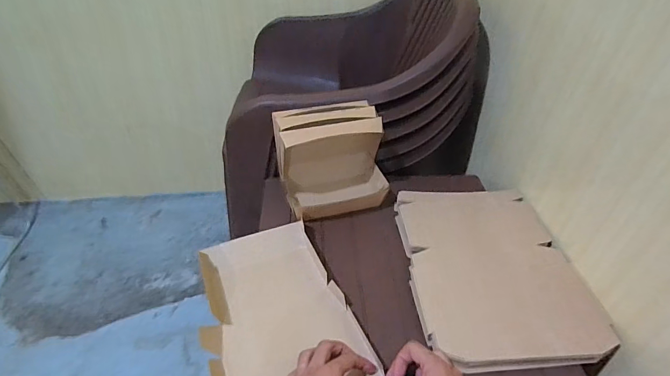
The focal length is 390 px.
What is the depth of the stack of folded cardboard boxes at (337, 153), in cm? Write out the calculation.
Opposite edges: (324, 105), (339, 214)
Physical span ≈ 20.5 cm
Span in pixels = √((339 − 324)² + (214 − 105)²) = 110 px
Depth = focal length × physical span ÷ span in pixels = 390 × 20.5 ÷ 110 = 72.7 cm
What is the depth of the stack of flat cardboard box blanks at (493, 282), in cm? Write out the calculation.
Opposite edges: (398, 193), (618, 346)
Physical span ≈ 42.8 cm
Span in pixels = √((618 − 398)² + (346 − 193)²) = 268 px
Depth = focal length × physical span ÷ span in pixels = 390 × 42.8 ÷ 268 = 62.3 cm
